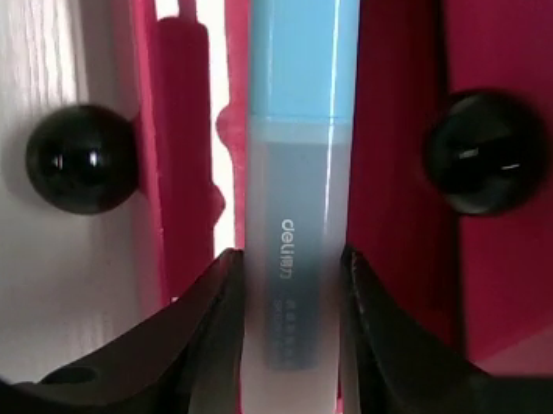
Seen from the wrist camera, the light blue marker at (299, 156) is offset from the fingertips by 0.2cm right.
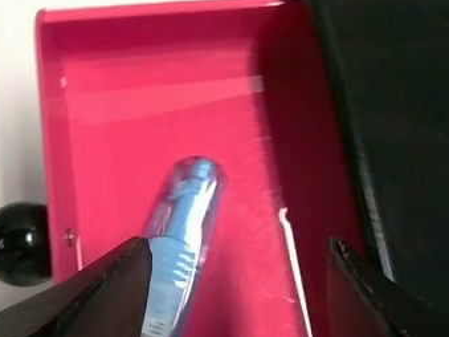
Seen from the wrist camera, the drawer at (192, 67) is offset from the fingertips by 2.4cm left.
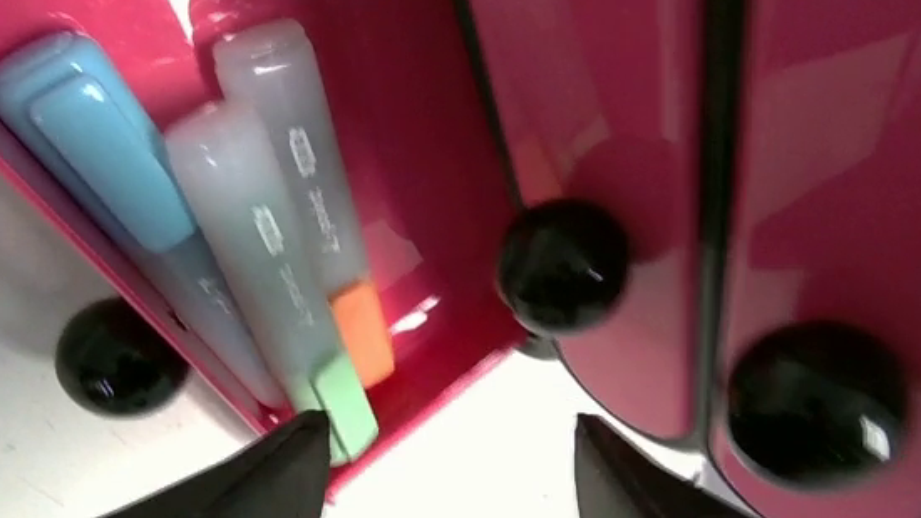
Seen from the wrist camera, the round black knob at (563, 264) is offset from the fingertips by 2.5cm right.
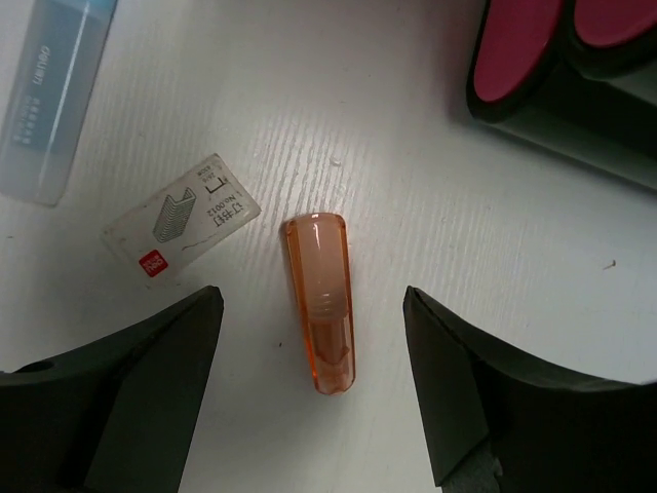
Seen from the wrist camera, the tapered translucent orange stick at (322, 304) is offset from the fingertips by 0.4cm right.
